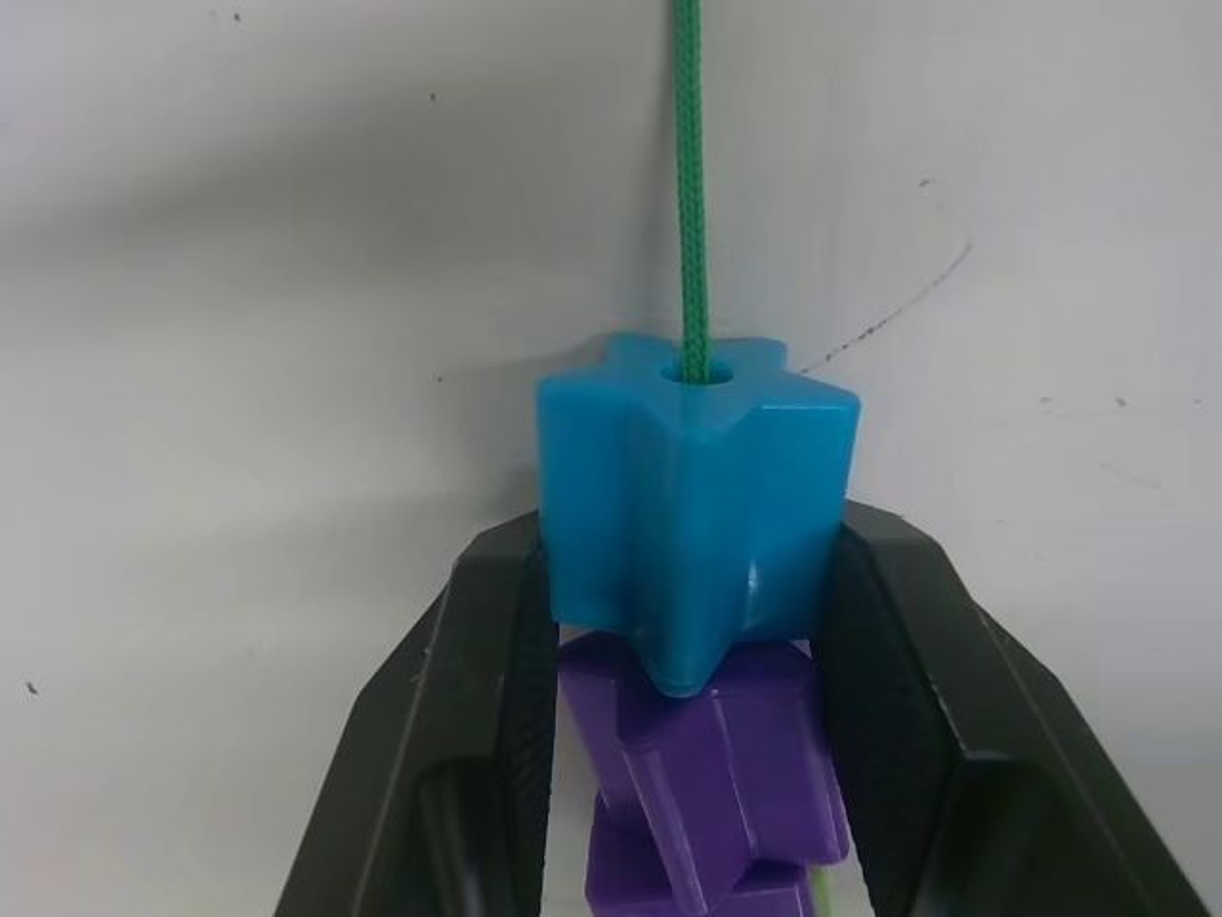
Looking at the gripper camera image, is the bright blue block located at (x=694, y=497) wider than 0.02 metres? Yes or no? Yes
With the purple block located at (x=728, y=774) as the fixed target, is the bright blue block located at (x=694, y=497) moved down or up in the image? Down
